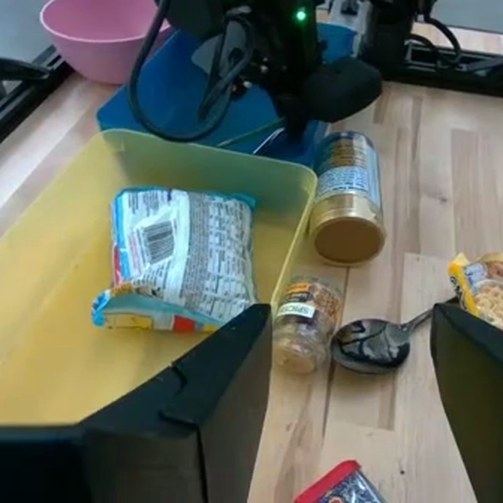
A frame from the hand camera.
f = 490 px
If this picture were rotated 90 degrees clockwise, which of the small bottle at (303, 321) or the gold-lidded jar would be further left?
A. the small bottle B. the gold-lidded jar
=> A
Suppose a toy car drives from the yellow tray at (9, 324) straight to the photo's right side. Does it have to cross the middle of the photo?
A. yes B. no
=> A
For an observer opposite the camera and looking at it, does the pale ramen packet at (184, 256) appear to the right of the small bottle at (303, 321)?
A. yes B. no
=> A
If the image were rotated by two quarter turns, would the yellow tray at (9, 324) sit on the right or left?
A. left B. right
=> B
If the picture were mirrored top-to-bottom, would the gold-lidded jar then sit nearer the top edge than the small bottle at (303, 321)?
A. no B. yes
=> A
Sweeping your eyes left to right across the picture, which one do you see second, the pale ramen packet at (184, 256) or the gold-lidded jar?
A. the pale ramen packet B. the gold-lidded jar
=> B
